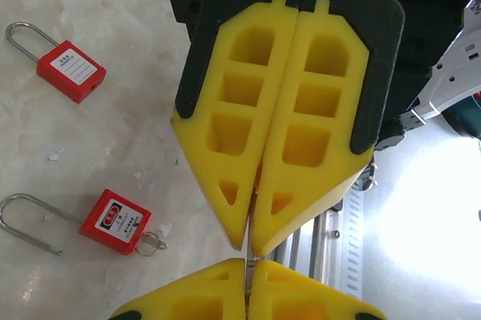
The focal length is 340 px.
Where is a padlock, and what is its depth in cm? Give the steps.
Position in the image: (65, 66)
Opposite edges: (10, 24), (93, 89)
Span in pixels = √((93 - 10)² + (89 - 24)²) = 105 px
Real span ≈ 9.4 cm
Depth = focal length · real span / span in pixels = 340 · 9.4 / 105 = 30.4 cm
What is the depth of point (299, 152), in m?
0.091
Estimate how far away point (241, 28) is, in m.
0.088
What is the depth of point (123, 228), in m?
0.275
